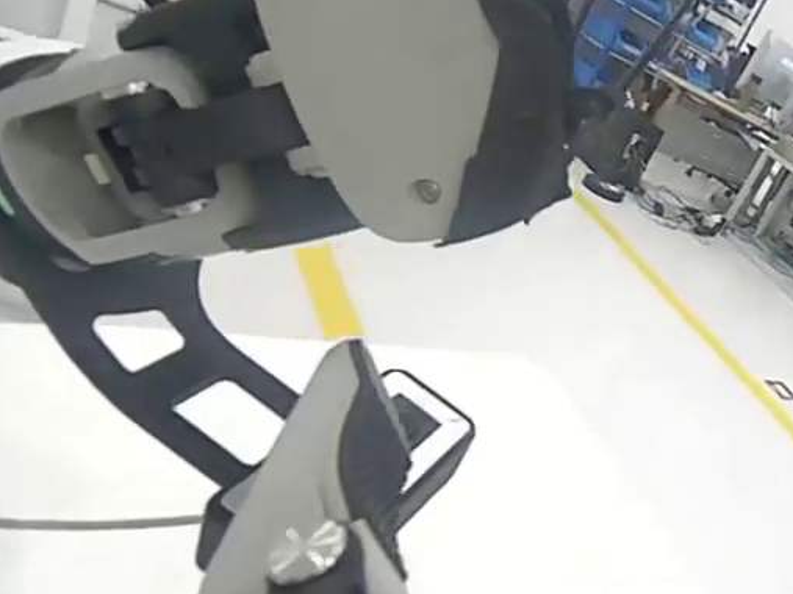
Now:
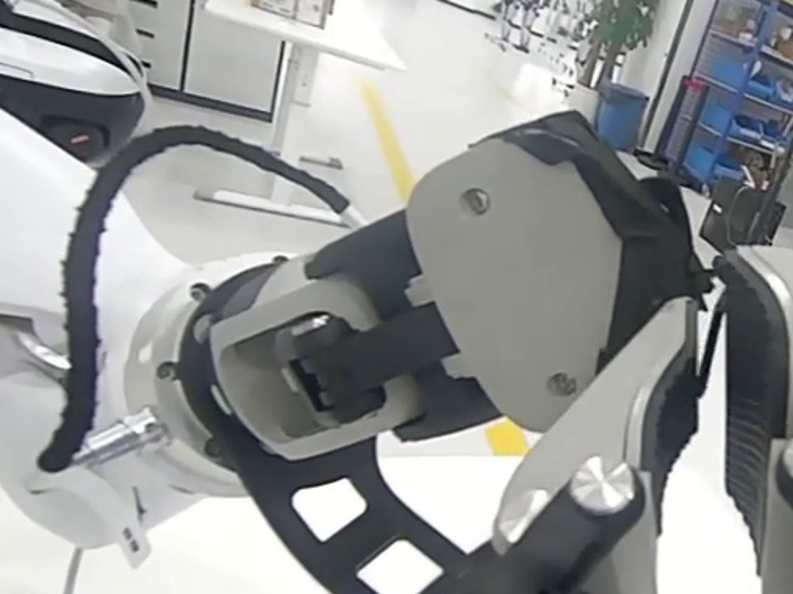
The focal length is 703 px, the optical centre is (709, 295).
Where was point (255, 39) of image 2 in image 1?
out of view
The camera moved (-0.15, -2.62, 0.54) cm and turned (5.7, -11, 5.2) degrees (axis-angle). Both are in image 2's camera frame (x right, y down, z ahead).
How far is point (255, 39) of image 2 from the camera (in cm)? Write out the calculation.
Same point in image 1: out of view, so can't triangulate
Estimated depth ≈ 305.9 cm
